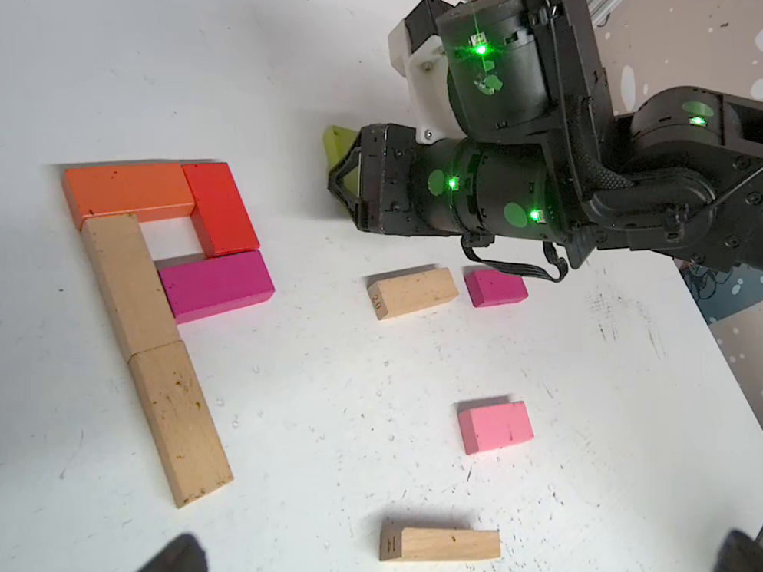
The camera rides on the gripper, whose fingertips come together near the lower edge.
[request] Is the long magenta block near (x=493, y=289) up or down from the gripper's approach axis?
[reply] To aim directly at the long magenta block near (x=493, y=289), the end effector must shift, in its own frame, down.
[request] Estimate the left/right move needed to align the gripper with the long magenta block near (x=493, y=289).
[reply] About 1.3 in right, I think.
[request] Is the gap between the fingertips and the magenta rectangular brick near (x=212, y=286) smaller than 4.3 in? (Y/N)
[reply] N
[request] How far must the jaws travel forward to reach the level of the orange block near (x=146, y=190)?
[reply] 8.8 in ahead.
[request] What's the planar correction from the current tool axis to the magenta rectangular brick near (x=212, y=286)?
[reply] The gripper should go 5.6 in left and 2.4 in down.
